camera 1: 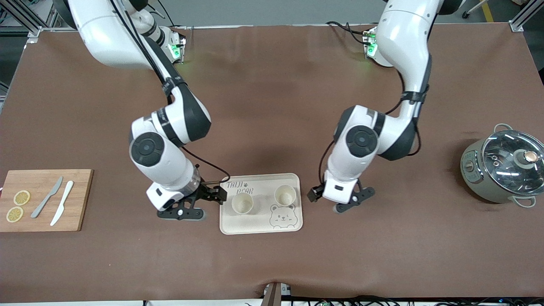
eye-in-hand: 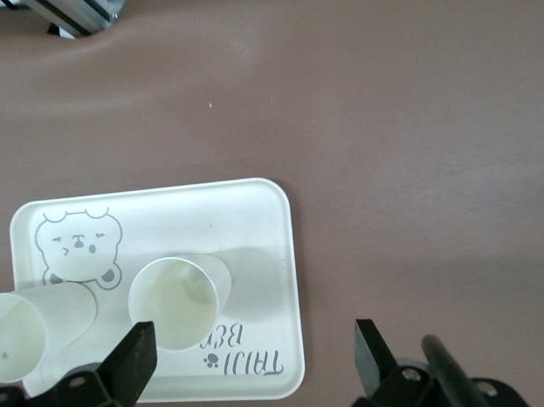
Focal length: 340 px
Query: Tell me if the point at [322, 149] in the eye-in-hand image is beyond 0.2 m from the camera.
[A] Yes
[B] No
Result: [A]
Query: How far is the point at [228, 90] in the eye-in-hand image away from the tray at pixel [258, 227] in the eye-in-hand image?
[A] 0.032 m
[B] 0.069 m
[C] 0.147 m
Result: [C]
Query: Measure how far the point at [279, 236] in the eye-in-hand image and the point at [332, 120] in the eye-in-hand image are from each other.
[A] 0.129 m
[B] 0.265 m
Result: [A]
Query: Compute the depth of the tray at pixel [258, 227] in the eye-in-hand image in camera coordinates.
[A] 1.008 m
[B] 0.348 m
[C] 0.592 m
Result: [B]
